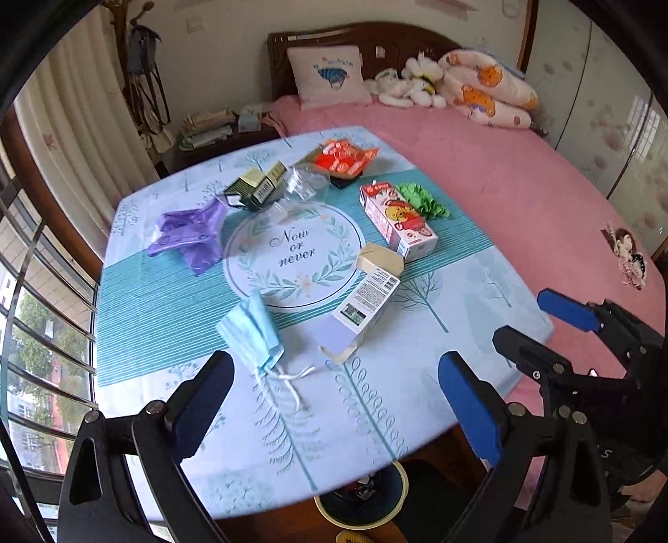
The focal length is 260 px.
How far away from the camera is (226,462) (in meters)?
0.204

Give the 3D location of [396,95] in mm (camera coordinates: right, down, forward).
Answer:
(345, -1017, 1092)

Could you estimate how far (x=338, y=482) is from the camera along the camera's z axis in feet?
0.651

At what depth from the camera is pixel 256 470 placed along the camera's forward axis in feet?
0.663

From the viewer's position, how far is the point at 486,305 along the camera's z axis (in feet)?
1.006

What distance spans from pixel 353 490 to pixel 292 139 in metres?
1.042

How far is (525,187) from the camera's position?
29.13 inches

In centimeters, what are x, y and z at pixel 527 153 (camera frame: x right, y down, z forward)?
(105.6, -70.2, 96.0)

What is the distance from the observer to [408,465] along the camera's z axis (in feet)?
1.954

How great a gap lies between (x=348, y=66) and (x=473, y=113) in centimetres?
78.5

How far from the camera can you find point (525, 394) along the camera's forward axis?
0.359 m

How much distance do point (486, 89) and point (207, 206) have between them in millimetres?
1603

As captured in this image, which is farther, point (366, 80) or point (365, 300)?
point (366, 80)

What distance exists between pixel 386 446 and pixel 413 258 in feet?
0.777

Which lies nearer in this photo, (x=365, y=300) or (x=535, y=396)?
(x=365, y=300)

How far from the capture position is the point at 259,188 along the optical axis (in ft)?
1.202

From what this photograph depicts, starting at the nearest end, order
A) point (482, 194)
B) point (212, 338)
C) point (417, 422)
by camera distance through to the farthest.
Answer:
point (417, 422) → point (212, 338) → point (482, 194)

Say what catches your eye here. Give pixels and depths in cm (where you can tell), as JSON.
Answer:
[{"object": "dark green box", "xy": [257, 185]}, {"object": "red-and-white juice carton", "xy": [397, 219], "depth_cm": 33.4}, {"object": "purple plastic bag", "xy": [190, 233], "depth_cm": 30.7}, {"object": "blue face mask", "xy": [251, 334], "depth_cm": 26.9}, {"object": "blue patterned cloth", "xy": [167, 300], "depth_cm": 30.8}, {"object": "red wrapper", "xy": [347, 156], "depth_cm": 43.3}]
